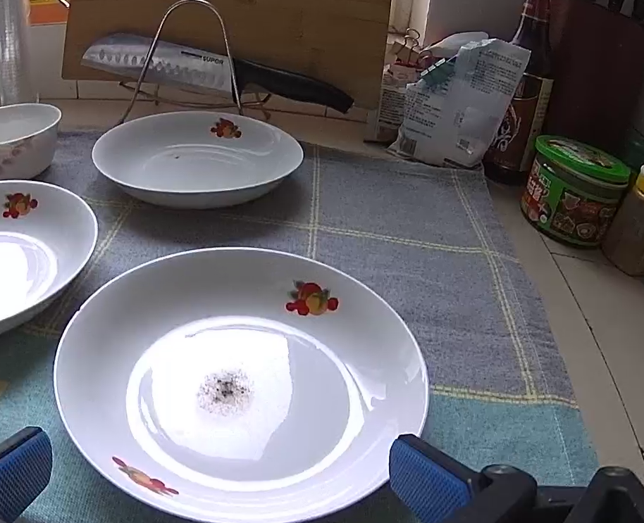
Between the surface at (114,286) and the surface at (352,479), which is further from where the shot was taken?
surface at (114,286)

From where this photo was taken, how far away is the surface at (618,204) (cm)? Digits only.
46

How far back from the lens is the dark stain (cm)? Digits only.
26

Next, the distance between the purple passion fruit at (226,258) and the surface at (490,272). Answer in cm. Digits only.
Can't see any purple passion fruit.

